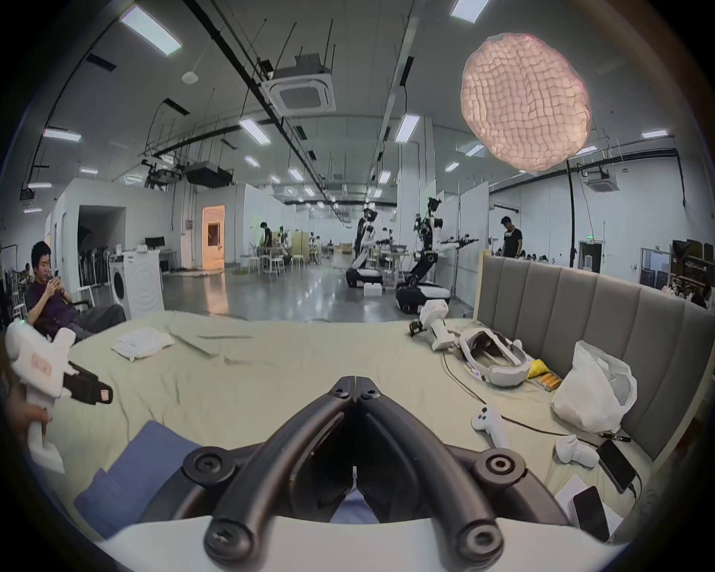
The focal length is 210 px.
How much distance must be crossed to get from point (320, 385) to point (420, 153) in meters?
6.645

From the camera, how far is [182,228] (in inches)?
209.37

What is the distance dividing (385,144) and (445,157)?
2029 millimetres

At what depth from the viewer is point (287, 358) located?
644 millimetres

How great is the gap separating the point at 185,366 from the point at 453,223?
12.728ft

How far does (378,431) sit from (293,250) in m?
6.703

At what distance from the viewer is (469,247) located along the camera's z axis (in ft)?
9.247

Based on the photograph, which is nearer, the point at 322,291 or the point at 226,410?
the point at 226,410

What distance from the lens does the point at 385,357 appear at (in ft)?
2.258

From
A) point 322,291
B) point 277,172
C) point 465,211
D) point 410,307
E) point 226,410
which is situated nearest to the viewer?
point 226,410

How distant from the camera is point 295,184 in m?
6.795

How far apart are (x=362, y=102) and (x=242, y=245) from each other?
217.26 inches

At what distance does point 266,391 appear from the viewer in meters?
0.467

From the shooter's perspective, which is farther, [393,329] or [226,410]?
[393,329]

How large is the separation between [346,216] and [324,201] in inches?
35.13

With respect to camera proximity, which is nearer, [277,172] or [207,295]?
[207,295]

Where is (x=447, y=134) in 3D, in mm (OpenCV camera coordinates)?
(2837, -4789, 5156)

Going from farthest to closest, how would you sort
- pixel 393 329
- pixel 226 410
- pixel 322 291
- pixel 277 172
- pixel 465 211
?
pixel 277 172 → pixel 322 291 → pixel 465 211 → pixel 393 329 → pixel 226 410

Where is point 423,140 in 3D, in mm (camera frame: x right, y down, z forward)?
(1966, -4364, 5160)

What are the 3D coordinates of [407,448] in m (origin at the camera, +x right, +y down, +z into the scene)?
(0.016, 0.053, 0.055)

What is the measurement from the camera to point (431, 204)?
99.04 inches

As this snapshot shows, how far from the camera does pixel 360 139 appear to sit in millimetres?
5770

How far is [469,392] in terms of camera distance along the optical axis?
480 millimetres
